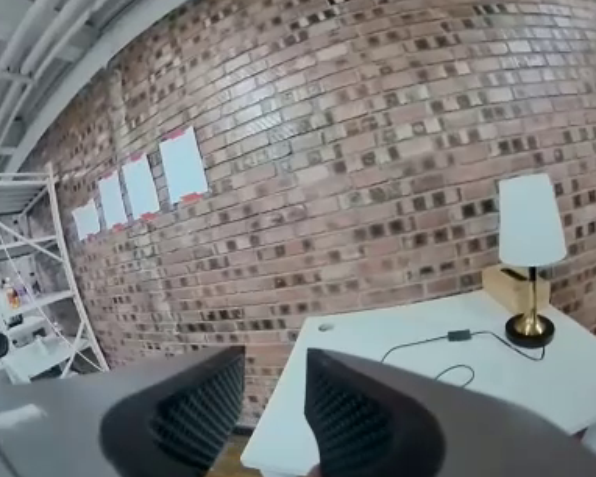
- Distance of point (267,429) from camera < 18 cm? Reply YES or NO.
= NO
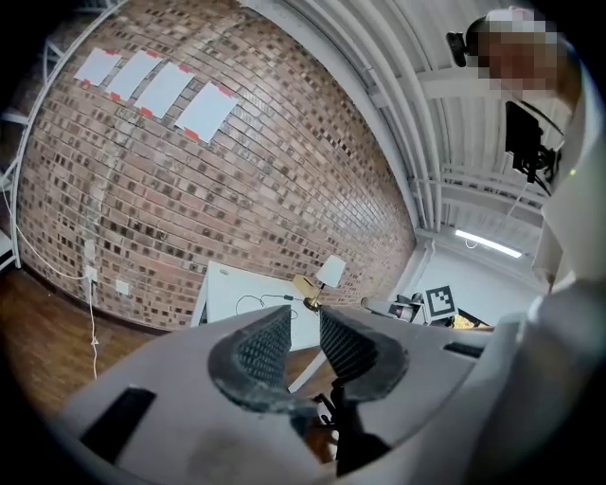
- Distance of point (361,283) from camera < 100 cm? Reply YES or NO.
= NO
